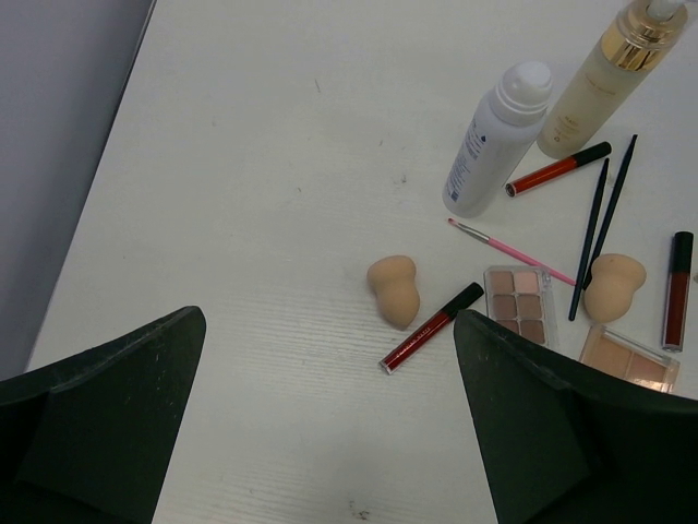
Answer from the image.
the white bottle at pixel (507, 120) - width: 1.6in
the pink brush at pixel (464, 228)/the white bottle at pixel (507, 120) farther from lens: the pink brush
